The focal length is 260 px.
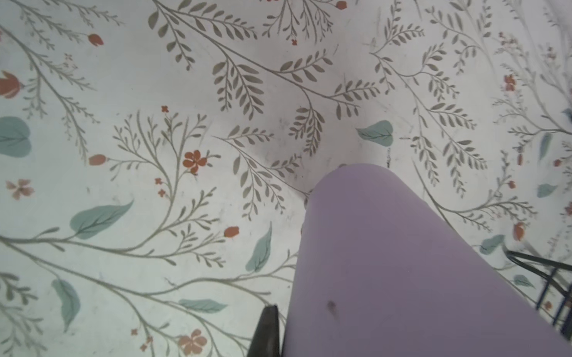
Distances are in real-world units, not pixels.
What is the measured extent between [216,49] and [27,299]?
16.7 cm

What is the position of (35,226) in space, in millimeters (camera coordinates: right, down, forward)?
(-134, 24, 138)

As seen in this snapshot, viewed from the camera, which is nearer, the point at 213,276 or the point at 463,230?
the point at 213,276

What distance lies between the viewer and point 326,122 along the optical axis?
18.2 centimetres

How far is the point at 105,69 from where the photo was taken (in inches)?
5.64

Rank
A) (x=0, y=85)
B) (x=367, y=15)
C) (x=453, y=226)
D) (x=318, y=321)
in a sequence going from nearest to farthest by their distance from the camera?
(x=318, y=321) → (x=0, y=85) → (x=367, y=15) → (x=453, y=226)

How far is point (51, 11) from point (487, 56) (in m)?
0.310

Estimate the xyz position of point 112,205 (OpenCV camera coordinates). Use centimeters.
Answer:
(-9.9, 1.4, 14.8)

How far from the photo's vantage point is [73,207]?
0.143m

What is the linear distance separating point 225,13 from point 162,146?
86mm

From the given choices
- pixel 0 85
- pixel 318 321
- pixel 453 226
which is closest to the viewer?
pixel 318 321

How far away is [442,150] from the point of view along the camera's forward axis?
212 mm

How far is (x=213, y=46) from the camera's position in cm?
15.8

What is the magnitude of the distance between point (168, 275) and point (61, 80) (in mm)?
117

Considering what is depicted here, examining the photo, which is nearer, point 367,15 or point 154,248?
point 154,248

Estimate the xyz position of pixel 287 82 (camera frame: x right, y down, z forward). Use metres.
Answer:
(0.000, -0.060, 0.172)

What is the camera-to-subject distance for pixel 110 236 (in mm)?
148

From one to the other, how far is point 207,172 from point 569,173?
34.6 centimetres

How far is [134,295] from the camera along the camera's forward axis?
0.504 ft

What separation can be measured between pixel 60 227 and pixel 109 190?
3.0 cm

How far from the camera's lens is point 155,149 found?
0.152m

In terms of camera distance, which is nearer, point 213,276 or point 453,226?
point 213,276

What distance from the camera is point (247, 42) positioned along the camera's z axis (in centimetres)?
16.4
